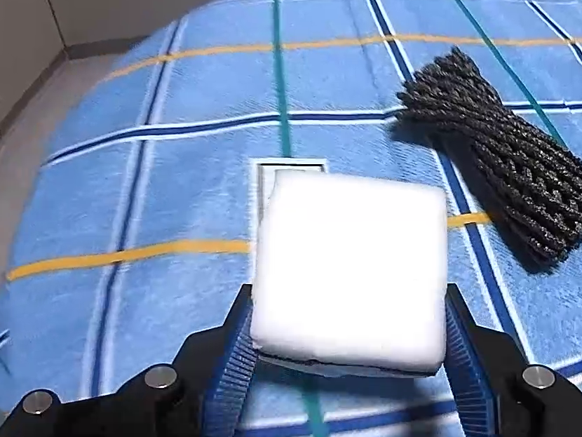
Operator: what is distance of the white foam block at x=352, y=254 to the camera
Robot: about 11.5cm
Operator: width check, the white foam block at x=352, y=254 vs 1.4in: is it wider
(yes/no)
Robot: yes
